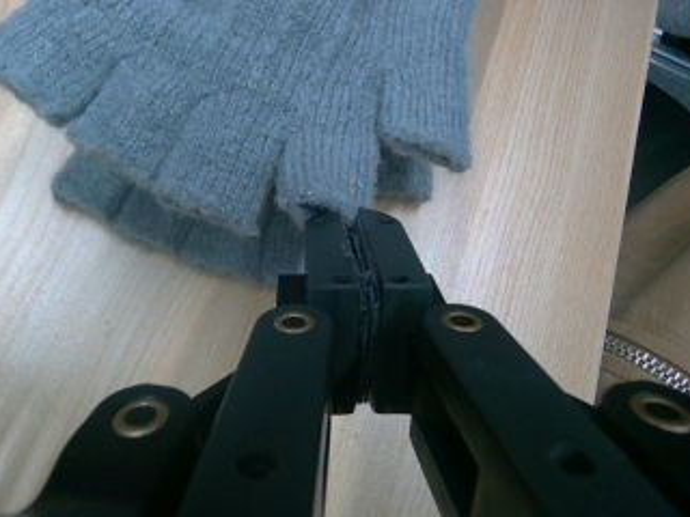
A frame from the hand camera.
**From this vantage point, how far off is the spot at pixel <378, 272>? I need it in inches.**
The distance from the camera to the spot at pixel <378, 272> is 3.5 inches.

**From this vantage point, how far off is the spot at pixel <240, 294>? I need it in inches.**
The distance from the camera to the spot at pixel <240, 294> is 5.7 inches.

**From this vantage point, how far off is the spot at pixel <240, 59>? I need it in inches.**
The distance from the camera to the spot at pixel <240, 59> is 5.1 inches.

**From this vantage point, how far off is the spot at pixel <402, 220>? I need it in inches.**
The distance from the camera to the spot at pixel <402, 220> is 6.4 inches.

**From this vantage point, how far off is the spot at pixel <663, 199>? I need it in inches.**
The distance from the camera to the spot at pixel <663, 199> is 9.7 inches.

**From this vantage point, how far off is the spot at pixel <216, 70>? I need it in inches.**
The distance from the camera to the spot at pixel <216, 70> is 4.7 inches.

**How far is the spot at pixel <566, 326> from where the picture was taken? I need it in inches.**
From the viewpoint of this photo, the spot at pixel <566, 326> is 6.4 inches away.

